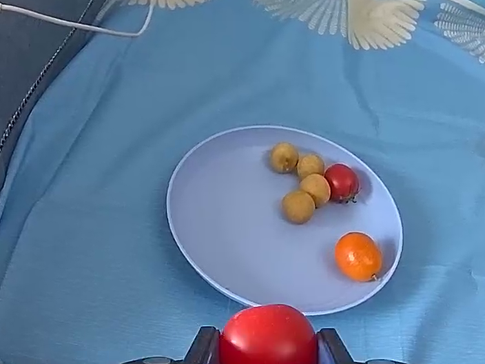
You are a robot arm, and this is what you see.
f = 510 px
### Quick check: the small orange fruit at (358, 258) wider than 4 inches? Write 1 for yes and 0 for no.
0

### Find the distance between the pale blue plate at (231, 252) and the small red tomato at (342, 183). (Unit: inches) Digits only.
4.7

